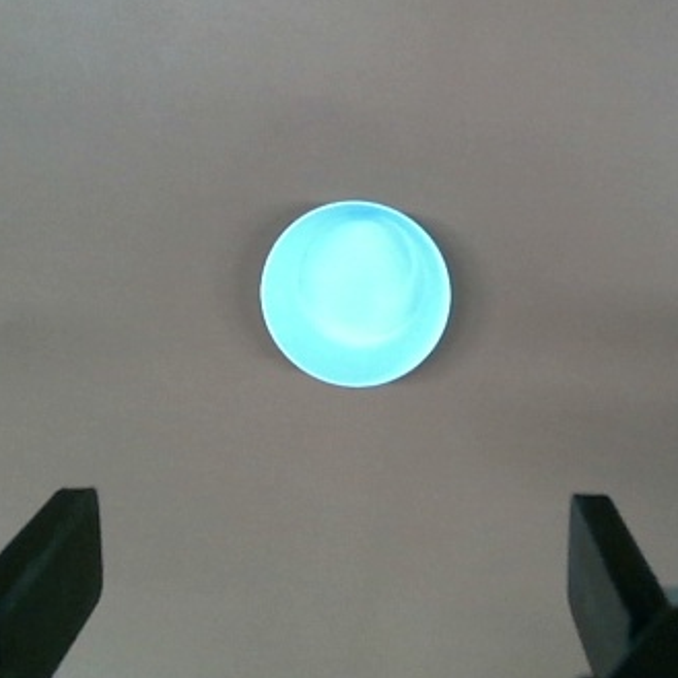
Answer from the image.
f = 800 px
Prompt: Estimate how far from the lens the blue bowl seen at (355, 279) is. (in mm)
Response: 542 mm

